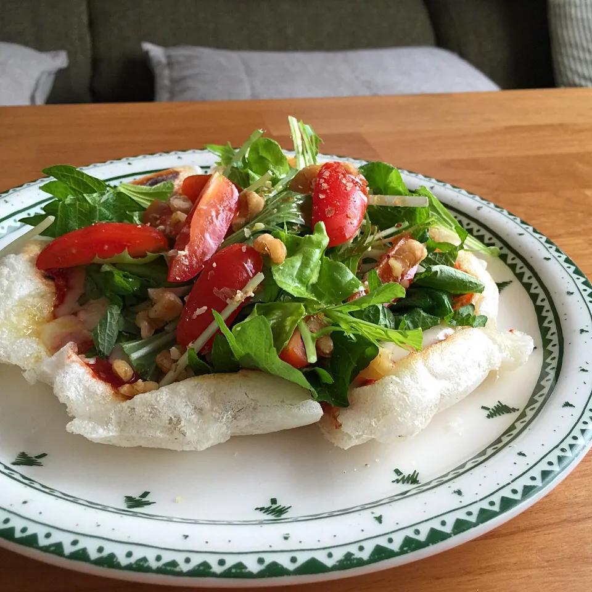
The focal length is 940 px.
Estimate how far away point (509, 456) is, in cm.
29.4
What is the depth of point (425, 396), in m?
0.307
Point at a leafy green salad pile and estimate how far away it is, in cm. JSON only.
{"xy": [285, 280], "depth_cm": 31.2}
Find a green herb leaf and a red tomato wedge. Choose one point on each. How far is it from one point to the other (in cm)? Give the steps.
Green herb leaf: at (258, 348), depth: about 29.8 cm
Red tomato wedge: at (101, 244), depth: about 33.7 cm
Gap in the image plane: about 6.8 cm
Depth gap = 33.7 - 29.8 = 3.9 cm
Distance = sqrt(gap in the image plane^2 + depth gap^2) = sqrt(6.8^2 + 3.9^2) = 7.8 cm
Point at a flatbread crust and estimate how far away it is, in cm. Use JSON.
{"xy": [177, 407], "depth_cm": 30.0}
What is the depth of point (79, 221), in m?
0.358
